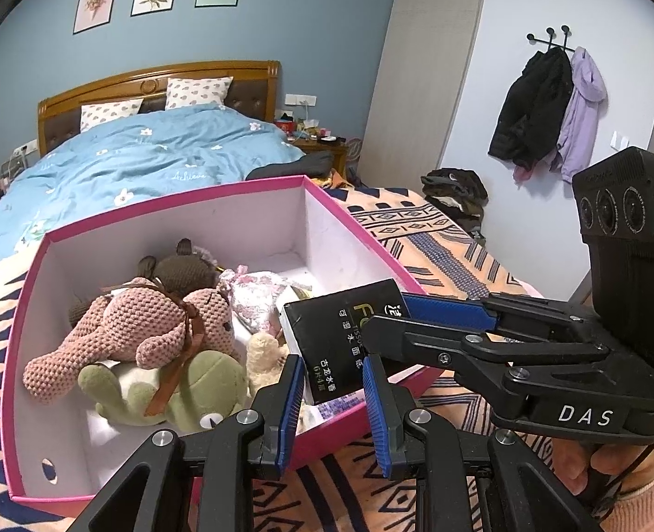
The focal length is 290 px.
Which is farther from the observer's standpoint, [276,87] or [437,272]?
[276,87]

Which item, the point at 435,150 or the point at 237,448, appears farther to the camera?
the point at 435,150

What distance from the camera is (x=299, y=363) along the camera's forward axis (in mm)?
109

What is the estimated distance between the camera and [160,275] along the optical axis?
0.231 m

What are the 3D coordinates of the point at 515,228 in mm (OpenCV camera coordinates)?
(1013, -225, 1297)

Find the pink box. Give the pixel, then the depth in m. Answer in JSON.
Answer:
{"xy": [362, 246], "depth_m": 0.238}

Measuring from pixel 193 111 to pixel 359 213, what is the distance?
139.7 centimetres

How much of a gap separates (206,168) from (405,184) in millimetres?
1532

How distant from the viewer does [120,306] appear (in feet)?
0.496

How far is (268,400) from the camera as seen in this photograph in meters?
0.085

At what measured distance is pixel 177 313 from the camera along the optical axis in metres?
0.183

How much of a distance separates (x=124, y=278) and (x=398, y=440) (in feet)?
0.976

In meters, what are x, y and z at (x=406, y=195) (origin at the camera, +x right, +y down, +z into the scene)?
(0.171, -0.155, 0.592)

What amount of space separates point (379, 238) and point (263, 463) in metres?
0.392

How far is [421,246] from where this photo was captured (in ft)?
1.414

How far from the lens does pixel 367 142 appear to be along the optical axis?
227.1cm

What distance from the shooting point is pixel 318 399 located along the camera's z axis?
0.114 metres

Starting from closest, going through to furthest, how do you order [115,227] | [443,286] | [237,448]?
[237,448], [115,227], [443,286]
